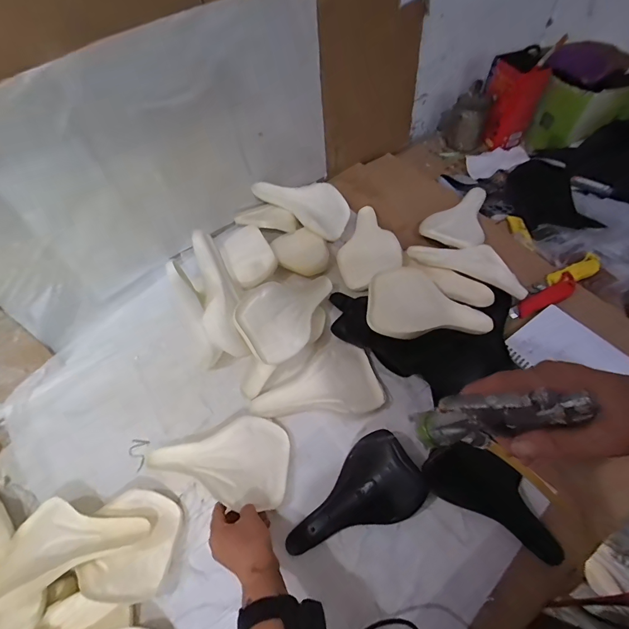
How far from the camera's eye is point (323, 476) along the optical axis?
1.902ft

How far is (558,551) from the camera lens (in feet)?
1.681

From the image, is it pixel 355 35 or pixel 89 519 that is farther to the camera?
pixel 355 35

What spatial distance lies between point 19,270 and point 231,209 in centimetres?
40.9

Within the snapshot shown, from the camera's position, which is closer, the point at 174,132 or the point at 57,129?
the point at 57,129

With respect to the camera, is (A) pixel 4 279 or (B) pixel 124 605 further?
(A) pixel 4 279

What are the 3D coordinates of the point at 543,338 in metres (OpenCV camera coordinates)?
(0.407, 0.042, 0.655)

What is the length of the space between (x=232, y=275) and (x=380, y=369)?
36.0 centimetres

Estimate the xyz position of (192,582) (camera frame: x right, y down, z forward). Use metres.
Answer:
(-0.174, 0.382, 0.525)

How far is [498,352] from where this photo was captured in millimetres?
643

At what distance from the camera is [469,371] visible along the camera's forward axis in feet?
2.044

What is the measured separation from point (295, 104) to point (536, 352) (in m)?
0.685

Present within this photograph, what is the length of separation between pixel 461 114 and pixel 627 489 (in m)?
0.957

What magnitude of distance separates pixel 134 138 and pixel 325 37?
878mm

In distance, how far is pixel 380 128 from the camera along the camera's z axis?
116.1 centimetres

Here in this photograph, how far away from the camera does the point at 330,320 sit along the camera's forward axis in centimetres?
71.9

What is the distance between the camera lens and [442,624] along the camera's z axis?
0.486m

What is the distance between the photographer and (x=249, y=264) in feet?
2.525

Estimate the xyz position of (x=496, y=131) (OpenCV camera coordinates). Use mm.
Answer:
(505, -508, 1026)

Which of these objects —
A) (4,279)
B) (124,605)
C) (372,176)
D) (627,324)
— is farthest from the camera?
(372,176)

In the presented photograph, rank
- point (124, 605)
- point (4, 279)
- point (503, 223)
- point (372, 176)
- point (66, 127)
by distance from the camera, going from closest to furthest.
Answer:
1. point (124, 605)
2. point (66, 127)
3. point (4, 279)
4. point (503, 223)
5. point (372, 176)

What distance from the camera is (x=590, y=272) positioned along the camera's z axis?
0.723 m

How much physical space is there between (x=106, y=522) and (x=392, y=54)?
4.005 ft
